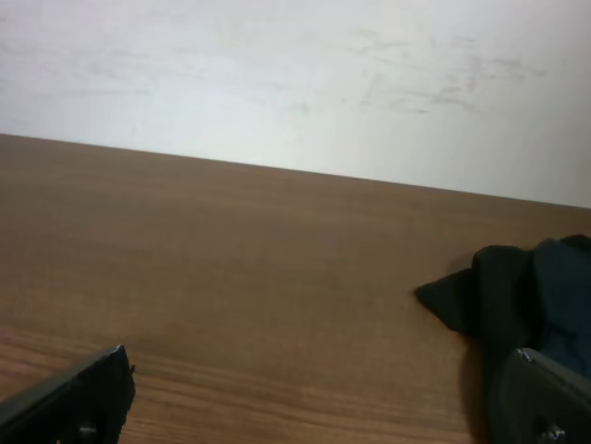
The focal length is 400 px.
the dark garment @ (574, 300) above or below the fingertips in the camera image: above
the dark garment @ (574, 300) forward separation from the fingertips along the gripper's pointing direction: 18.3 cm
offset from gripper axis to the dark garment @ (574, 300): 19.7 cm to the right, 11.2 cm down
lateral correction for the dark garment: right
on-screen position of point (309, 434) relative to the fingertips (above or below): below
